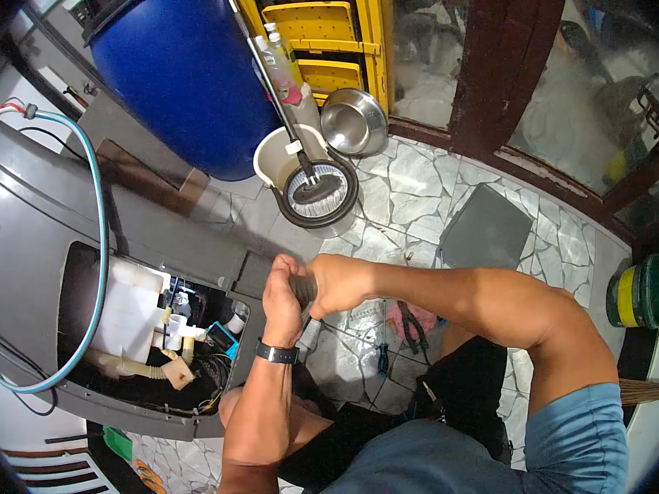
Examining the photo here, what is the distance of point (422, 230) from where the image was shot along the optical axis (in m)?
0.876

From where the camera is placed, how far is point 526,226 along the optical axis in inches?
30.98

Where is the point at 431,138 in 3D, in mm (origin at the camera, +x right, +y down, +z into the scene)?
(430, -457, 943)

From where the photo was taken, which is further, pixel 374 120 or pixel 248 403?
pixel 374 120

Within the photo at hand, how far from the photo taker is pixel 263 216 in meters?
1.017

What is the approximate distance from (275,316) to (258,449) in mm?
210

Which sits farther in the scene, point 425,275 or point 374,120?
point 374,120

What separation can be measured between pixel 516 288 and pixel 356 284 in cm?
18.9

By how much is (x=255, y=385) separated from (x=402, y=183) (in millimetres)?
868

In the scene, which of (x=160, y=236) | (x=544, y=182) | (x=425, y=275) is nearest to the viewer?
(x=425, y=275)

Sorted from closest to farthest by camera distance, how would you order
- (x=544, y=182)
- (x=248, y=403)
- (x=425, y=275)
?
(x=425, y=275) < (x=248, y=403) < (x=544, y=182)

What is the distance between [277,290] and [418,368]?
658 mm

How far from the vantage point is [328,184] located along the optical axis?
2.580 feet

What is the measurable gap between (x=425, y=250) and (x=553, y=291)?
0.679m

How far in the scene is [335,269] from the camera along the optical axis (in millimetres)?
325

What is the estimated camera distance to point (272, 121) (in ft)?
2.891

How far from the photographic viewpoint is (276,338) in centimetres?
32.6

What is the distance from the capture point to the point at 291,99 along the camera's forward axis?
781 millimetres

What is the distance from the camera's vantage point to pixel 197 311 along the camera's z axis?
65.0 centimetres

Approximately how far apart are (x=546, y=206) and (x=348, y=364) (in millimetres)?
1048

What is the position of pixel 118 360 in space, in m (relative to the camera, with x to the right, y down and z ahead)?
(-0.459, 0.248, 0.363)

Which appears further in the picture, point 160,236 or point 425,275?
point 160,236

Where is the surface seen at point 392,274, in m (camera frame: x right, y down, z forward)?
(0.073, 0.032, 0.287)
